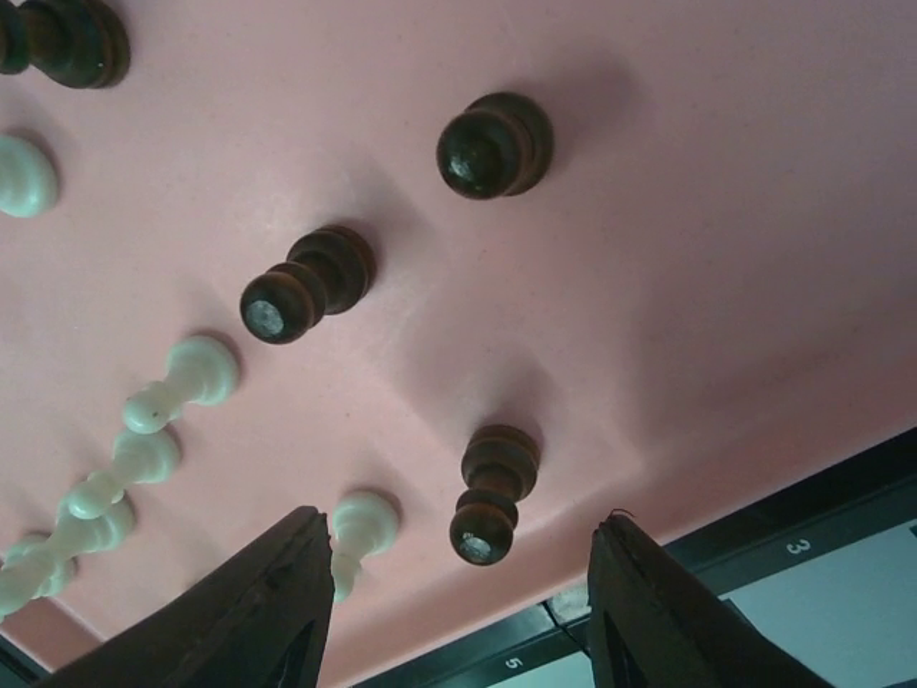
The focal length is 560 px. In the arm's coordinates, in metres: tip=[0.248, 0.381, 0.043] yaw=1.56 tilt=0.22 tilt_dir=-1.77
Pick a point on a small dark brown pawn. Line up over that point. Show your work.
Small dark brown pawn: at (495, 151)
Where the gripper would land: (465, 542)
Offset right in the picture ≈ 0.003 m
Offset up in the picture ≈ 0.063 m
Picture right, in the arm's axes = (cos(yaw), sin(yaw)) = (cos(1.56), sin(1.56)) = (0.011, 1.000)
Picture up, in the arm's axes = (-sin(yaw), cos(yaw)) = (-1.000, 0.011)
Move = offset right * picture right + offset up * picture up = 0.003 * (0.011, 1.000) + 0.063 * (-1.000, 0.011) = (-0.063, 0.004) m
Goal = tip + move = (0.248, 0.381) + (-0.063, 0.004) = (0.185, 0.385) m
Distance to move = sqrt((-0.063)^2 + 0.004^2) = 0.063 m
Already lined up (within 0.02 m)? 0.063 >= 0.02, so no
